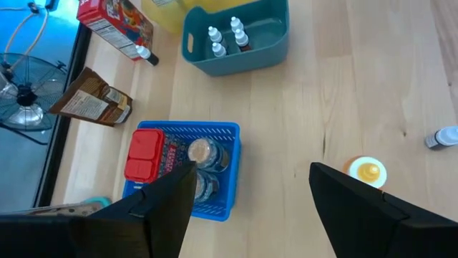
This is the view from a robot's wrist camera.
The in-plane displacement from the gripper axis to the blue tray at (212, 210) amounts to 3.4 centimetres to the left and 13.0 centimetres down.
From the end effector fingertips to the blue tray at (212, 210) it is 18.9 centimetres.
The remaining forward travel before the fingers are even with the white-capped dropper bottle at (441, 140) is 11.5 centimetres.
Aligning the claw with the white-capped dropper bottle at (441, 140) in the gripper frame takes 19.8 centimetres to the right and 3.1 centimetres down.
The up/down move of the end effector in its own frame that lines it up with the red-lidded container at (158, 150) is 6.1 centimetres down.
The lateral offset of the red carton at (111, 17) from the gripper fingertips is 19.8 centimetres to the left.
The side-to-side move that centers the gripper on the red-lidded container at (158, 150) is 9.7 centimetres to the left.
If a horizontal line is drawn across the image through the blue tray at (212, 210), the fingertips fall above it.
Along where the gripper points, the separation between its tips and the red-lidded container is 15.4 centimetres.
